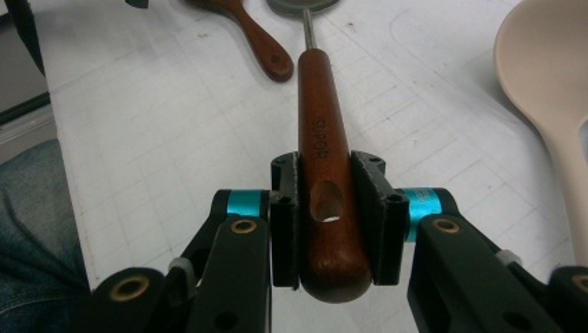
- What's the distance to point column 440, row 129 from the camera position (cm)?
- 20.1 cm
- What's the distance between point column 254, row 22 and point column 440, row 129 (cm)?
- 17.8 cm
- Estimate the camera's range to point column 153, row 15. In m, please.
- 0.311 m
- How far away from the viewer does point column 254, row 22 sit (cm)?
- 26.4 cm
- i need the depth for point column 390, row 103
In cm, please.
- 21.7 cm
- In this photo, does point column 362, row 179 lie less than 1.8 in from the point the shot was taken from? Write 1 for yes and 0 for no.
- 0
